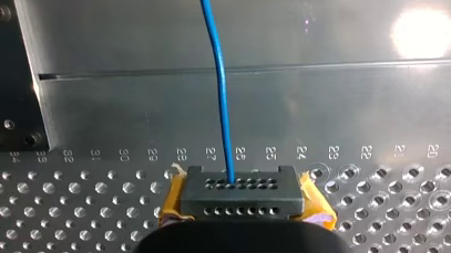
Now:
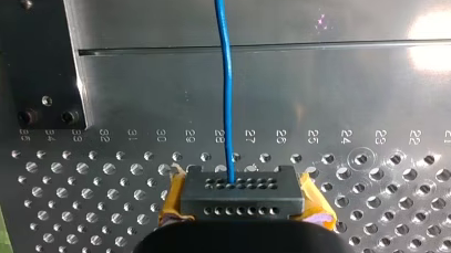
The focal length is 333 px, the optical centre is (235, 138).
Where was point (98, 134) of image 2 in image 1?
[62, 155]
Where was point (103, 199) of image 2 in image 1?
[71, 217]
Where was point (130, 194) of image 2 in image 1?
[96, 212]
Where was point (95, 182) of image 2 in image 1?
[62, 201]
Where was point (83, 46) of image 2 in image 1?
[44, 71]
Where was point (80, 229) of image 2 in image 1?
[49, 246]
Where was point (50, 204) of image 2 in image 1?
[18, 223]
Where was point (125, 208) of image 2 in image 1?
[93, 225]
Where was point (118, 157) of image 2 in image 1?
[82, 177]
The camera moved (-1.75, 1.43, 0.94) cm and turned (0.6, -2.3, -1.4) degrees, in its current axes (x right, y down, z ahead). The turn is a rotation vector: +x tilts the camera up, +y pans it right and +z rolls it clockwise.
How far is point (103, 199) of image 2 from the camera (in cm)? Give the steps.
Match in image 1: (71, 217)
Lens distortion: small
Corrected for the turn = (71, 217) rotated by (-0.6, 2.3, 1.4) degrees = (85, 215)
Shift in x = 85 - 103 = -18 px
Pixels from centre = 85 - 235 = -150 px
Depth = (focal length * move right - pixels from centre * move ahead) / shift = (333 * (-1.75) - (-150) * 0.94) / (-18) = (-582.75 - (-141)) / (-18) = -441.75 / (-18) = 24.5 cm
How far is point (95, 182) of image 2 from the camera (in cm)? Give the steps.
Match in image 1: (62, 201)
Lens distortion: small
Corrected for the turn = (62, 201) rotated by (-0.6, 2.3, 1.4) degrees = (77, 199)
Shift in x = 77 - 95 = -18 px
Pixels from centre = 77 - 235 = -158 px
Depth = (focal length * move right - pixels from centre * move ahead) / shift = (333 * (-1.75) - (-158) * 0.94) / (-18) = (-582.75 - (-148.52)) / (-18) = -434.23 / (-18) = 24.1 cm
